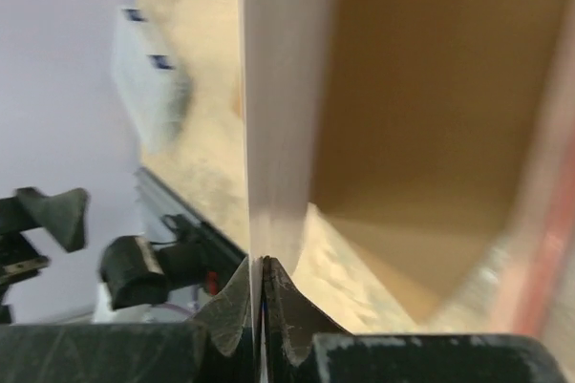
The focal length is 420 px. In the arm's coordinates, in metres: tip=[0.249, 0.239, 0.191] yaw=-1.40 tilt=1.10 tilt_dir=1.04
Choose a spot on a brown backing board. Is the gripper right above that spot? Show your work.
Brown backing board: pixel (447, 23)
Where the gripper would land: (508, 205)
Offset right in the image: about -0.045 m
Offset up in the image: about 0.106 m
Image right, in the arm's axes = (cos(yaw), sin(yaw)) = (cos(-1.40), sin(-1.40)) = (0.170, -0.985)
Image up, in the arm's axes = (-sin(yaw), cos(yaw)) = (0.985, 0.170)
Move = offset right * image right + offset up * image up = -0.045 * (0.170, -0.985) + 0.106 * (0.985, 0.170) = (0.097, 0.062) m
Target = tip + move = (0.249, 0.239) + (0.097, 0.062) = (0.346, 0.301) m
Length of the move = sqrt(0.097^2 + 0.062^2) = 0.115 m
Lined up (within 0.02 m)? 0.115 >= 0.02, so no
